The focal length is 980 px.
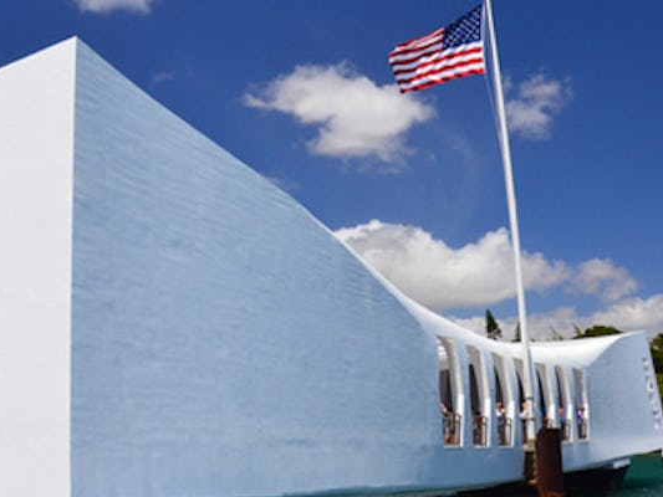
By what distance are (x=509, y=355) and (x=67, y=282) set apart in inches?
591

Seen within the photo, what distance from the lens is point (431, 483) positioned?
18.0 meters

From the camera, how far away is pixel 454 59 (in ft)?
58.9

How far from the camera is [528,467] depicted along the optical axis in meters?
22.1

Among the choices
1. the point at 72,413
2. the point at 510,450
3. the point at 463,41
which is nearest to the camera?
the point at 72,413

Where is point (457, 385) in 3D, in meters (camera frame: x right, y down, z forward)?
(2.42, 2.68, 19.55)

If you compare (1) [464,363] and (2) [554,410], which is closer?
(1) [464,363]

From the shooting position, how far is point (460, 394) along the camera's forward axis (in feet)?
63.7

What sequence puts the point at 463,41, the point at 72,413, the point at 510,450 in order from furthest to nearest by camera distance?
the point at 510,450, the point at 463,41, the point at 72,413

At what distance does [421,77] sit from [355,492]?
7418 millimetres

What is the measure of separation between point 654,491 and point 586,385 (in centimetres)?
663

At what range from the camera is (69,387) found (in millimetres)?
9946

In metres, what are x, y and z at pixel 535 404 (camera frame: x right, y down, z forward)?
(4.42, 3.41, 22.09)

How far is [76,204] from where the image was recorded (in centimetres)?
1044

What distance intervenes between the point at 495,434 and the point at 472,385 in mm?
11420

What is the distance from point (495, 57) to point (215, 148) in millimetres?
8206

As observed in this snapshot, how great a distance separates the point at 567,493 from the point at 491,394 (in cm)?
1272

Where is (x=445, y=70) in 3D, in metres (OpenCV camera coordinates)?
(2.02, -3.19, 17.90)

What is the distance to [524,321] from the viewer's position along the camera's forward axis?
1863 centimetres

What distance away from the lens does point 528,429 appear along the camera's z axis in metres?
23.3

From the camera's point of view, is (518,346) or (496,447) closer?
(496,447)

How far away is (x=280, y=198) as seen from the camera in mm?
14620

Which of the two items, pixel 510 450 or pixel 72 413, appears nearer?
pixel 72 413
